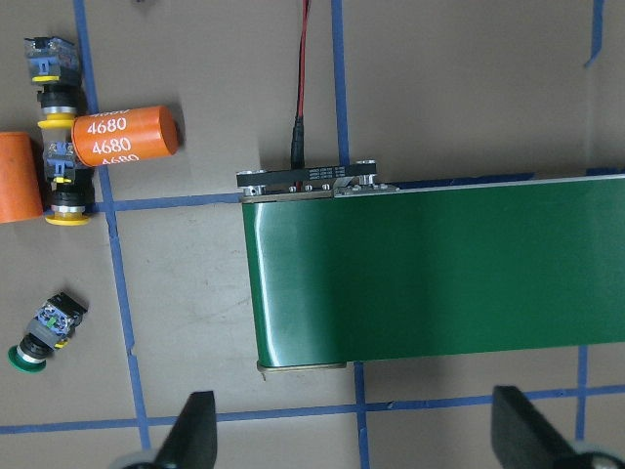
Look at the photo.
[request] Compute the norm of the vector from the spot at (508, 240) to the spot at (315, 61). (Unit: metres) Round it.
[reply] 0.24 m.
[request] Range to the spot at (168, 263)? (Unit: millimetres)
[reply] 466 mm.
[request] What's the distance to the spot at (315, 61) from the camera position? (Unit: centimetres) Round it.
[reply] 43 cm.
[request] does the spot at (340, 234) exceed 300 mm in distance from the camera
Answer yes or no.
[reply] Yes.
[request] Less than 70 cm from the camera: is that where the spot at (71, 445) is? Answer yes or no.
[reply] Yes.
